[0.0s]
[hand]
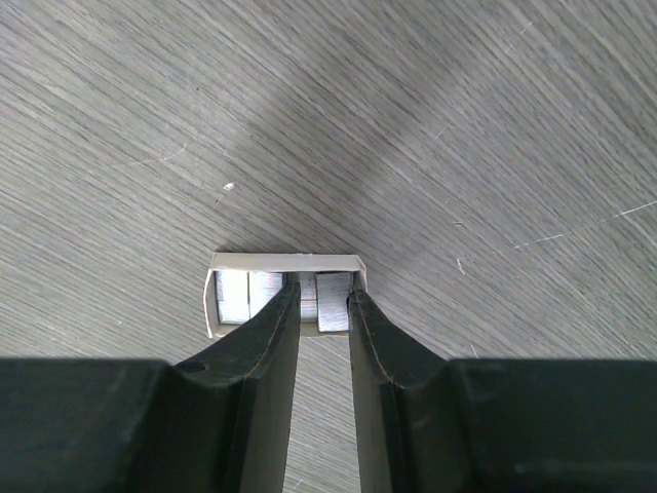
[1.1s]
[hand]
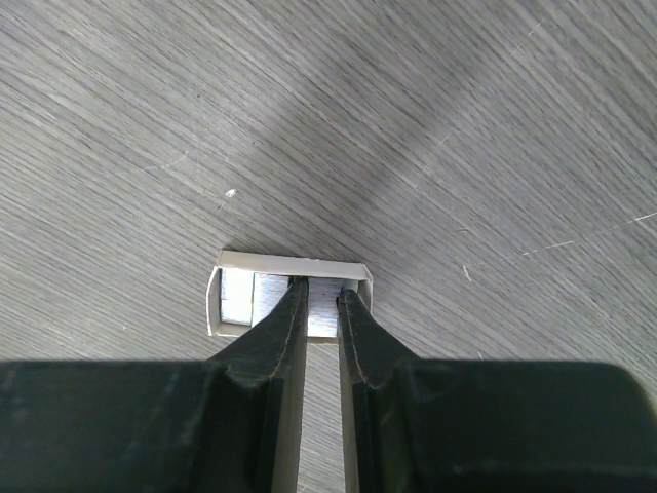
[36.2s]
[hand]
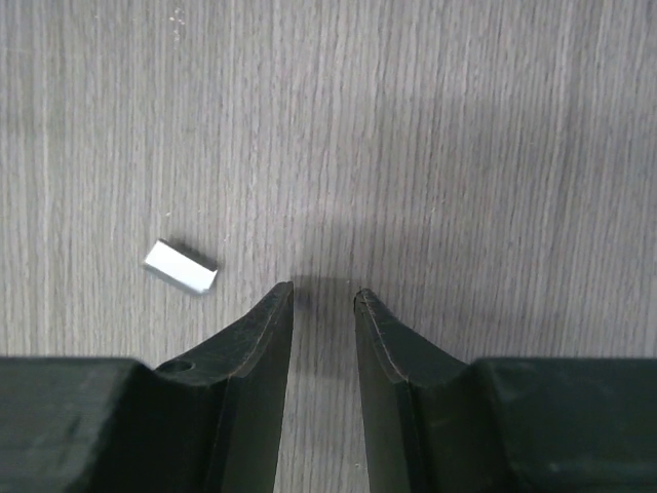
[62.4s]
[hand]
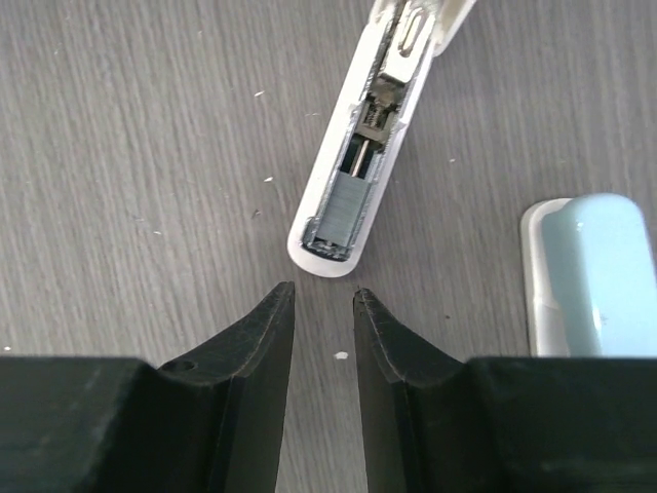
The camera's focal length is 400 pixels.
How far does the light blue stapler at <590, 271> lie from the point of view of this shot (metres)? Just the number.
0.138
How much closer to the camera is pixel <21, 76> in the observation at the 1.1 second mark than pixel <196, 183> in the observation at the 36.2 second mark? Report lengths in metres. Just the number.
0.033
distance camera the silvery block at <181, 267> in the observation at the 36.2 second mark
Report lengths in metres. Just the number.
0.157
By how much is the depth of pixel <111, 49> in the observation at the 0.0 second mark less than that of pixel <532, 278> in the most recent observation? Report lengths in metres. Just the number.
0.049
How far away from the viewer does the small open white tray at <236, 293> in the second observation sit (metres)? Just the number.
0.153
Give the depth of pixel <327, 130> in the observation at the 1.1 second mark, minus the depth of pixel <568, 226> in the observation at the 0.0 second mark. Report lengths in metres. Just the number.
-0.026
